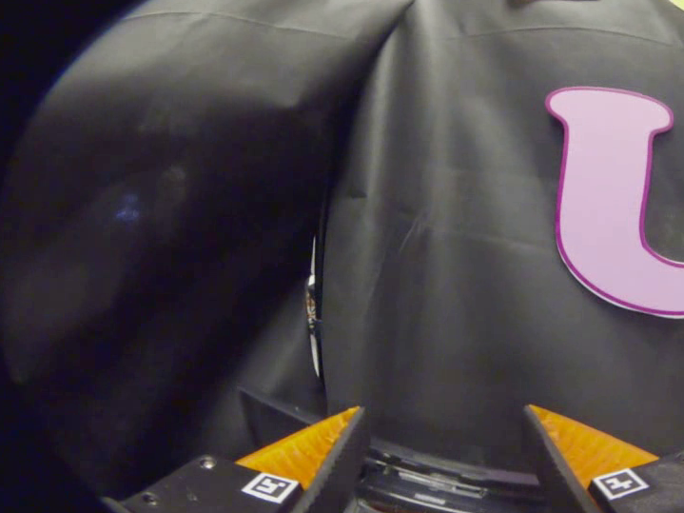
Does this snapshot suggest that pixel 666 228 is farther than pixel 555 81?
No

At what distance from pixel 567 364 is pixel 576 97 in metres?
0.379

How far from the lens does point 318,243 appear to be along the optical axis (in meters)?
0.387

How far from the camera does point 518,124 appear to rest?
299 millimetres

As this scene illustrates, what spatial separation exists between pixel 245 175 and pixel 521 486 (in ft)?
1.130

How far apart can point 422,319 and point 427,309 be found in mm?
15

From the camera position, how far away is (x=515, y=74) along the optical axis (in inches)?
11.12

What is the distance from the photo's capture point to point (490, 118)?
0.314 m

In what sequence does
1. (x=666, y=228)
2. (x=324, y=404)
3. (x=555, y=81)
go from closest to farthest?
(x=666, y=228) < (x=555, y=81) < (x=324, y=404)

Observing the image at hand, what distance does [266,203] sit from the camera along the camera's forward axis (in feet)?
1.021

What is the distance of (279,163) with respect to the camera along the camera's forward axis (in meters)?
0.300

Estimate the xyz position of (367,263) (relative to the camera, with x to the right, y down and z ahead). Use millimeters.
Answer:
(29, 9, 360)

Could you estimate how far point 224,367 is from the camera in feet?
1.060

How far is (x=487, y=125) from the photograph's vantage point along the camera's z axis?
318 mm

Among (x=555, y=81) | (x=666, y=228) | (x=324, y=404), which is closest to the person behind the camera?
(x=666, y=228)

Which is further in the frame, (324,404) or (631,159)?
(324,404)

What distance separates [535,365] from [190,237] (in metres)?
0.408

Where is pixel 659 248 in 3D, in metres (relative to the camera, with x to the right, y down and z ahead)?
(0.331, -0.020, 0.204)

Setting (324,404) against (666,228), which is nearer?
(666,228)

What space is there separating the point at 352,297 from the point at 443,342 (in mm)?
132

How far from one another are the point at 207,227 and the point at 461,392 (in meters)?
0.366

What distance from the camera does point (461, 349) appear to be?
1.151 feet

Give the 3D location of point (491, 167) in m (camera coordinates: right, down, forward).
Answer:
(0.169, -0.128, 0.330)
